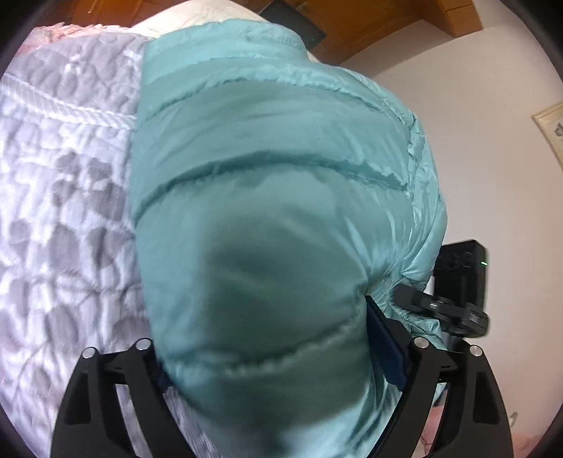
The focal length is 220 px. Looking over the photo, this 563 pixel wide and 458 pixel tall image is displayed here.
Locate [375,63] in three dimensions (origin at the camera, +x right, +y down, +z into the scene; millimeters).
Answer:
(903, -1673, 1408)

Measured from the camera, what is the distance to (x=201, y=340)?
61mm

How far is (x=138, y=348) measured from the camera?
0.203ft

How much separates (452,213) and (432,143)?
0.48 meters

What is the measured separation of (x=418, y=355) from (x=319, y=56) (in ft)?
8.63

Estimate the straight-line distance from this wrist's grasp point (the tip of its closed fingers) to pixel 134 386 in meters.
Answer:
0.10

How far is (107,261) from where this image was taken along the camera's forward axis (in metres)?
0.08

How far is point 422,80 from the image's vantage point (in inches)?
41.13

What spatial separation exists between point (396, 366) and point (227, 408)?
0.213ft

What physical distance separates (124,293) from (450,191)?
54.67 inches

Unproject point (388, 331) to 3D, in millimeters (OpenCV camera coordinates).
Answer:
(46, 40, 78)

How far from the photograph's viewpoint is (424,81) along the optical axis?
1.04 metres

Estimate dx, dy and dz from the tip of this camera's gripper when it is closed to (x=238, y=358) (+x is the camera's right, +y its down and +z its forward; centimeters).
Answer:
(-1.3, 0.3, -7.1)

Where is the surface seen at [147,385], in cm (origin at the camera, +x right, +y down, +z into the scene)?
(-4.2, 4.6, 4.6)

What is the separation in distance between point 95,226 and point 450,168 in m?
1.45

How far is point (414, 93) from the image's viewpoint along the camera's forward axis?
1.12 m

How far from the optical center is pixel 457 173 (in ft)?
2.96

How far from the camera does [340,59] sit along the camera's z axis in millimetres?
1705

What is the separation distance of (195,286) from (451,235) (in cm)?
129.1

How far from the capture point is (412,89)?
1.13m
